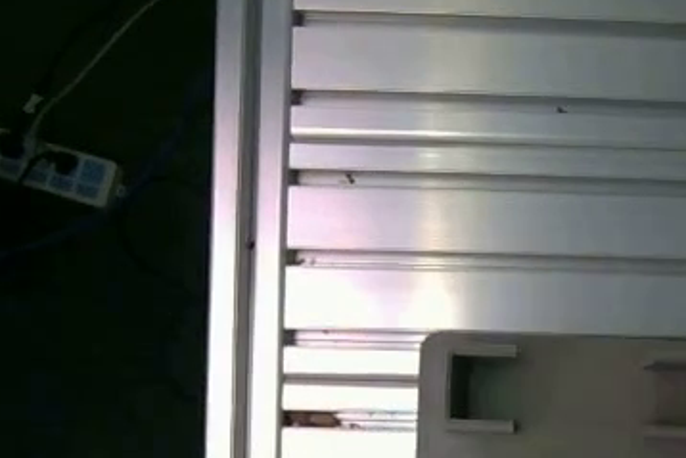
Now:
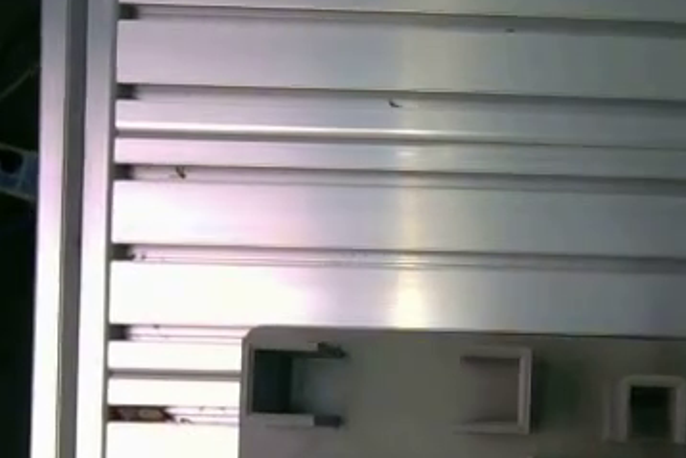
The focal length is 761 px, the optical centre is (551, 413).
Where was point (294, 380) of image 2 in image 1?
[471, 385]
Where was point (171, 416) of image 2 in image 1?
[340, 421]
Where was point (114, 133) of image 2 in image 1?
[288, 138]
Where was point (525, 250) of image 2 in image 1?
out of view
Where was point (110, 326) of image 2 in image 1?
[284, 331]
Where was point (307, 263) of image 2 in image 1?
[478, 268]
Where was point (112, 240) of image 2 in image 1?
[286, 246]
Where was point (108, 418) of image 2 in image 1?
[282, 424]
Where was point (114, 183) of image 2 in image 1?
[288, 188]
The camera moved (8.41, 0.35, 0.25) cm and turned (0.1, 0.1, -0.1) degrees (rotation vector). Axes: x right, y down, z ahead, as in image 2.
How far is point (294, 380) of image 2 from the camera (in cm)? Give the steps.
Same point in image 1: (471, 385)
Lens distortion: small
Without the rotation = (471, 385) rotated by (-0.1, -0.1, 0.1) degrees = (470, 386)
Parallax in x = 470 - 294 = 176 px
Pixels from centre = 470 - 551 = -81 px
Depth = (focal length * move right - pixels from centre * move ahead) / parallax = (761 * 8.41 - (-81) * 0.25) / 176 = (6400.01 - (-20.25)) / 176 = 6420.26 / 176 = 36.5 cm
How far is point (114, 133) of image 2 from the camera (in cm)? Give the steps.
Same point in image 1: (288, 138)
Lens distortion: too large to triangulate
Depth ~ 37.3 cm
